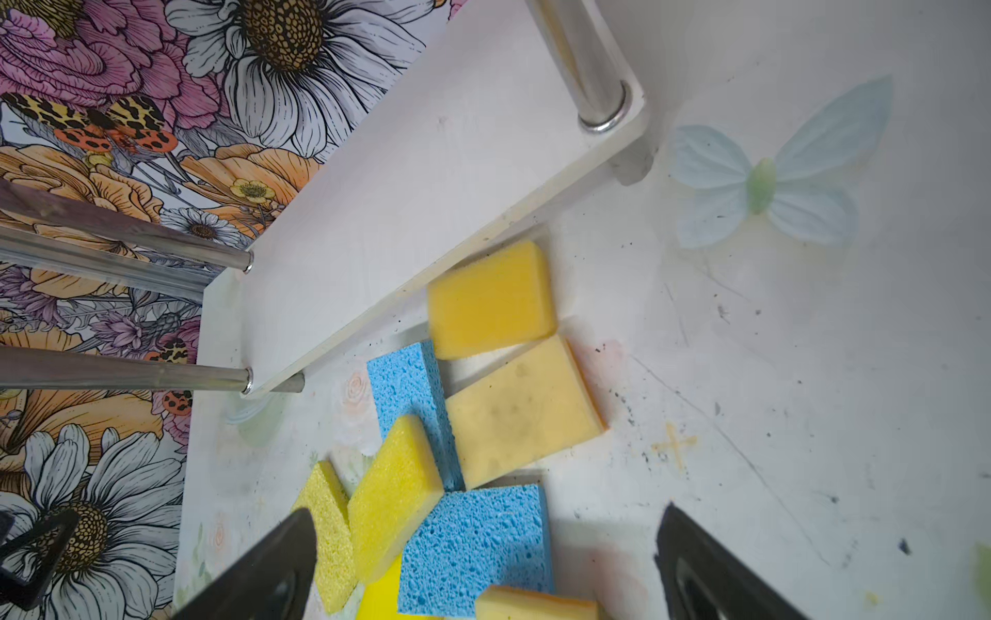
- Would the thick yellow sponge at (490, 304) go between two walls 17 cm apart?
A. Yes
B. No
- A. Yes
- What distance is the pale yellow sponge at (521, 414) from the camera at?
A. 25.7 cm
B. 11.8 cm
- A. 25.7 cm
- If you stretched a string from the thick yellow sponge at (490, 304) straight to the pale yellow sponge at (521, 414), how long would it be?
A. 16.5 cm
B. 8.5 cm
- B. 8.5 cm
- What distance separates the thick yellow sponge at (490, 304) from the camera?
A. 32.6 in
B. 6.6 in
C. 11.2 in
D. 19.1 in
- C. 11.2 in
